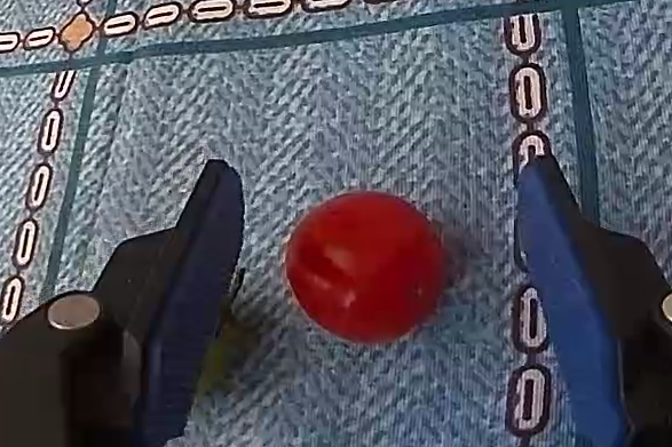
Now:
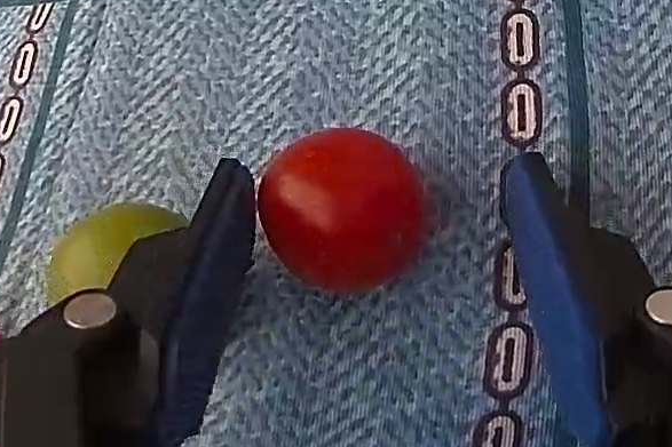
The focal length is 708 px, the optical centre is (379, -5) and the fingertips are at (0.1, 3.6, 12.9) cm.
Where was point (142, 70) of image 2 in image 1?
[167, 135]
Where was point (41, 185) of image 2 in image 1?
[76, 250]
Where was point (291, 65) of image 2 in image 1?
[310, 127]
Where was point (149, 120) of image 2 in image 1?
[176, 184]
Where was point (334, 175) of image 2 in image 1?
[356, 233]
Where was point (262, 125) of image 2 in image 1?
[285, 185]
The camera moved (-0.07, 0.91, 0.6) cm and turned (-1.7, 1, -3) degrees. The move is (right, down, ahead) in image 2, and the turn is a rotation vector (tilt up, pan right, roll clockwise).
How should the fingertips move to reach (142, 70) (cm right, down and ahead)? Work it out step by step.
In image 1: (167, 135)
Lens distortion: too large to triangulate
Depth ≈ 16.2 cm
Right of the camera ≈ -5.7 cm
Down from the camera ≈ 1.8 cm
Offset = (right, down, depth) - fingertips = (-5.7, 1.8, 16.2) - (0.1, 3.6, 12.9) = (-5.8, -1.8, 3.3) cm
Between the fingers? no
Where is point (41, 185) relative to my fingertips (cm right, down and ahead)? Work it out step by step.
In image 1: (76, 250)
Lens distortion: too large to triangulate
Depth ≈ 14.9 cm
Right of the camera ≈ -8.0 cm
Down from the camera ≈ 4.5 cm
Offset = (right, down, depth) - fingertips = (-8.0, 4.5, 14.9) - (0.1, 3.6, 12.9) = (-8.1, 0.9, 2.0) cm
Between the fingers? no
